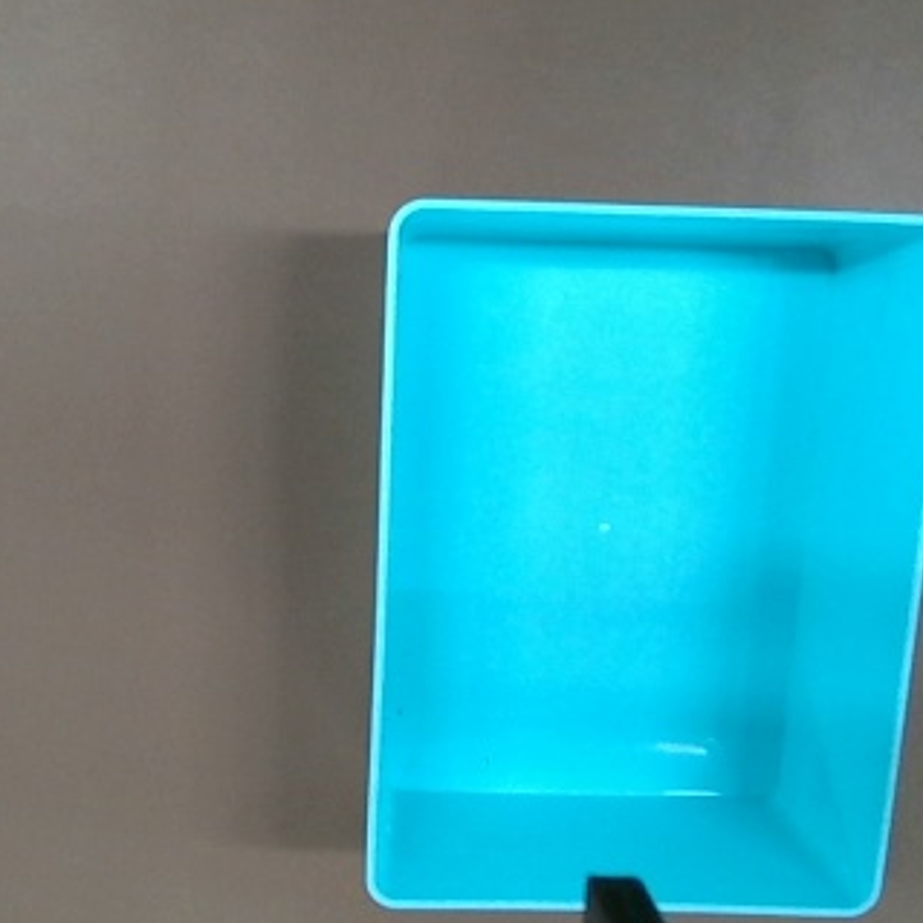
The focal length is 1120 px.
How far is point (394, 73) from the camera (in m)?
0.541
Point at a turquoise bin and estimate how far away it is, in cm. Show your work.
Location: (664, 418)
Endpoints: (380, 551), (921, 570)
Size in the image = √((921 - 380)² + (570 - 551)²) = 541 px
Actual size ≈ 25.2 cm
Depth = focal length × actual size / size in the image = 1120 × 25.2 / 541 = 52.2 cm
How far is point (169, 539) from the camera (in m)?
0.582
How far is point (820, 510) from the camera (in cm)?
57.8
